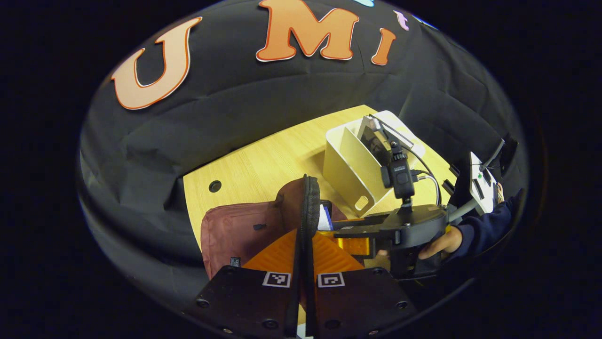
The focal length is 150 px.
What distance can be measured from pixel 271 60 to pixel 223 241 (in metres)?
0.563

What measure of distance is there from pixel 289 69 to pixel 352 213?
55.5 centimetres

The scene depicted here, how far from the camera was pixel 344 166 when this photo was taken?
1.251 feet

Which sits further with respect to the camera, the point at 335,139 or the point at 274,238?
the point at 335,139

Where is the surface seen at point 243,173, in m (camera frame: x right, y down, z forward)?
(-0.217, 0.005, 0.543)

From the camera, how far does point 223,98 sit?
1.151 feet

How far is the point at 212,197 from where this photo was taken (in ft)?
1.578

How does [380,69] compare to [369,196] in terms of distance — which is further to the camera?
[380,69]

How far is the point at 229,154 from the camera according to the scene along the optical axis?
60.1 cm

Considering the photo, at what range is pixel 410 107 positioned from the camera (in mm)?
781

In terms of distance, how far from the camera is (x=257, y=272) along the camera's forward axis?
0.066 meters

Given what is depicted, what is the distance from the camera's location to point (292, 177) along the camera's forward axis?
532mm

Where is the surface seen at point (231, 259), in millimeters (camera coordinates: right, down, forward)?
(-164, 233, 275)

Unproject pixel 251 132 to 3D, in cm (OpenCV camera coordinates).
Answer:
(-19.6, -18.2, 55.7)

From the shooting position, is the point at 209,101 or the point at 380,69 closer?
the point at 209,101

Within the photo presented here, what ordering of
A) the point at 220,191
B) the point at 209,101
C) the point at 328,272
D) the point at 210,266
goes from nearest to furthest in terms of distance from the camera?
1. the point at 328,272
2. the point at 210,266
3. the point at 209,101
4. the point at 220,191

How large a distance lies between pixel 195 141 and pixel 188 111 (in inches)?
5.69

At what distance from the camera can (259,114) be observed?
48.9 cm

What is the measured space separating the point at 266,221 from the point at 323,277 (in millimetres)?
314

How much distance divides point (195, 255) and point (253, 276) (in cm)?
68.7

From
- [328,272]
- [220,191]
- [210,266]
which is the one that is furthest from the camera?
[220,191]

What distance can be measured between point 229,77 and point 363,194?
50.7cm

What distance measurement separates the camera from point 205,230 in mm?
303
